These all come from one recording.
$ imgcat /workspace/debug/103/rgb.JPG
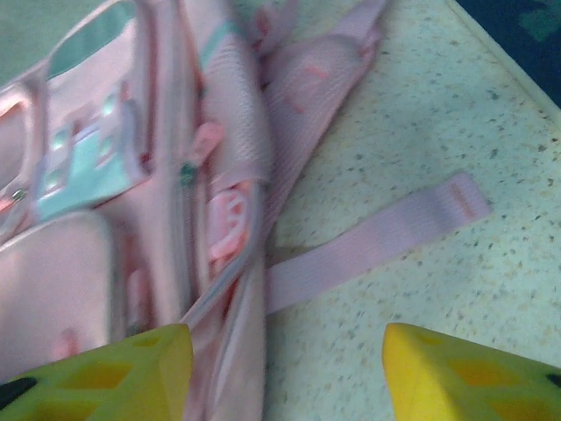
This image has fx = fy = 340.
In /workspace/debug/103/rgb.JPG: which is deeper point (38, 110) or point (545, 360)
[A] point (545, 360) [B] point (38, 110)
B
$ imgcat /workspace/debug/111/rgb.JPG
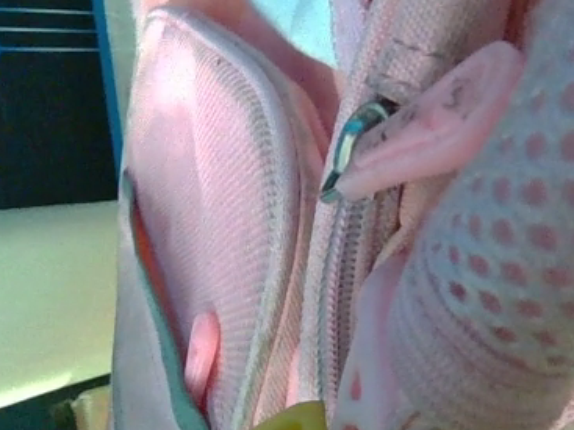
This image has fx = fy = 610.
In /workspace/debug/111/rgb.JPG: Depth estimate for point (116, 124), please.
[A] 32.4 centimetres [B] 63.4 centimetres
B
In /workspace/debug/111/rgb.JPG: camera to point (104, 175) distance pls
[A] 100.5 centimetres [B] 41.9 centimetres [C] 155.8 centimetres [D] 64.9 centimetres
D
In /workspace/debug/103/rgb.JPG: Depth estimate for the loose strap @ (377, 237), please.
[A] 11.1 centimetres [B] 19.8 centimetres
B
